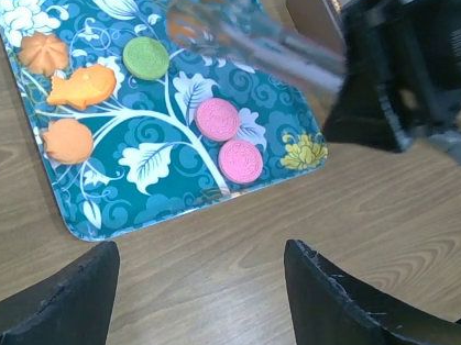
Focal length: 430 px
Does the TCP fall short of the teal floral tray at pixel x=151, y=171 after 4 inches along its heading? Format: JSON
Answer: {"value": true}
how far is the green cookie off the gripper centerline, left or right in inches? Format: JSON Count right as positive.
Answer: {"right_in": -2.0}
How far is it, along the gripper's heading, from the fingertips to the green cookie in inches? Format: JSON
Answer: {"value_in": 10.9}
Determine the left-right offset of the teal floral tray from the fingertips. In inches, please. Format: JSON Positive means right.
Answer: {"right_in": -1.8}
